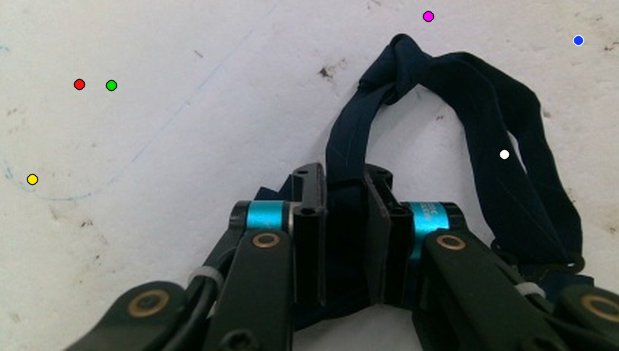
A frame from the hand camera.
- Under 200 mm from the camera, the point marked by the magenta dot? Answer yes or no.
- Yes.
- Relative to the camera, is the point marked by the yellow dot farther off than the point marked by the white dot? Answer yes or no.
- Yes.
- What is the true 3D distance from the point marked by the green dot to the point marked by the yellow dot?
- My estimate is 51 mm.
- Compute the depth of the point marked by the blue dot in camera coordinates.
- It's 130 mm away.
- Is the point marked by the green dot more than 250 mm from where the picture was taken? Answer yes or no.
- No.
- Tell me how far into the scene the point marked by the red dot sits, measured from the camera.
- Somewhere near 142 mm.
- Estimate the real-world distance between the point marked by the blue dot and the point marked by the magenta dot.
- roughly 61 mm
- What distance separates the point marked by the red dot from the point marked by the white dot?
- 174 mm
